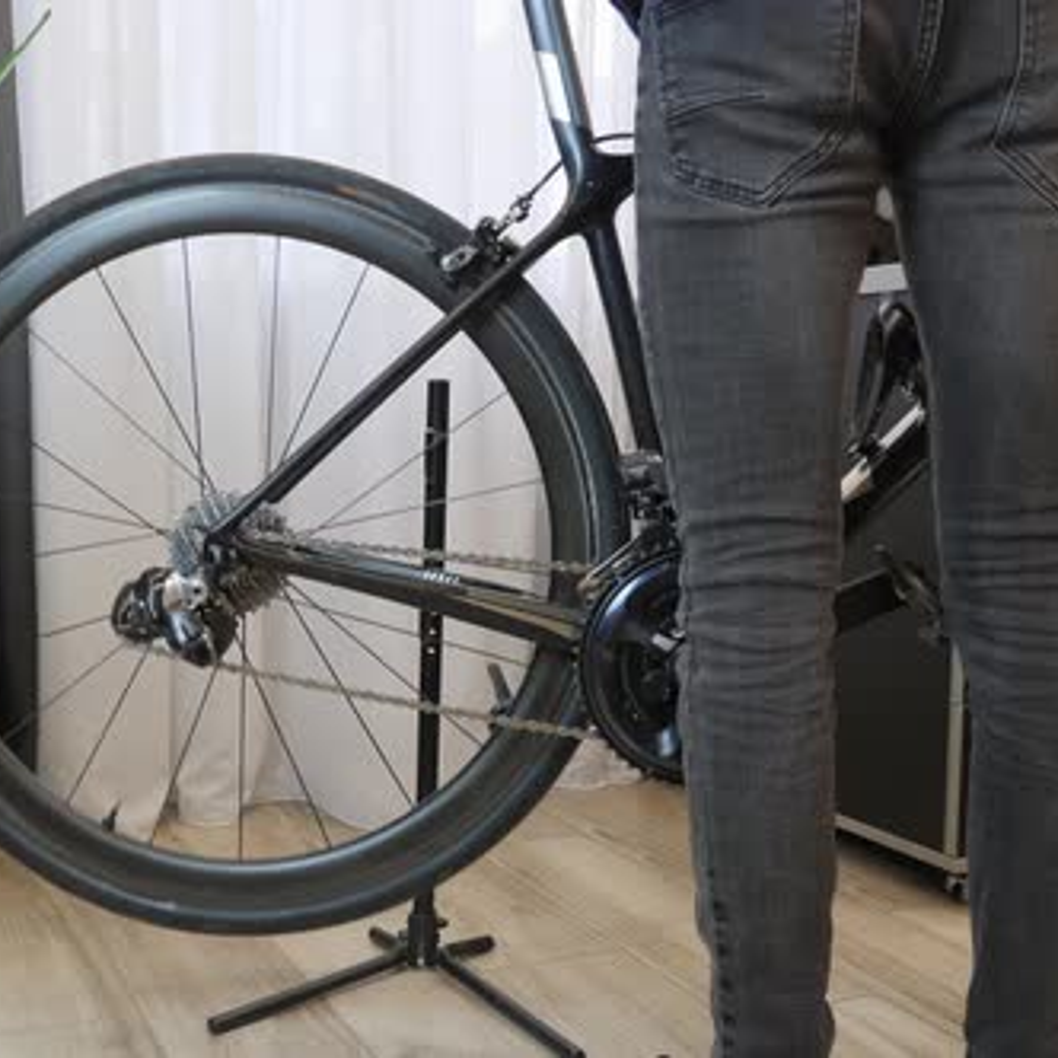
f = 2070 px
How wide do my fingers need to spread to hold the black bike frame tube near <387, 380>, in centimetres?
2.0 centimetres.
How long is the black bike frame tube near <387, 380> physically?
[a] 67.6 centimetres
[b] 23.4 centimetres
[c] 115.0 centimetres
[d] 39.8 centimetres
d
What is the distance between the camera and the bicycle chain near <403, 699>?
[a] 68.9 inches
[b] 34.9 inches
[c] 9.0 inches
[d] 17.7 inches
a
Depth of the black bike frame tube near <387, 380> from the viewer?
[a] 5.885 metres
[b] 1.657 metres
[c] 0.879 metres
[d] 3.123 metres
b
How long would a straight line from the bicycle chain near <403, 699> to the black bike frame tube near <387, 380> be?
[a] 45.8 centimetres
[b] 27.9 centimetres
b
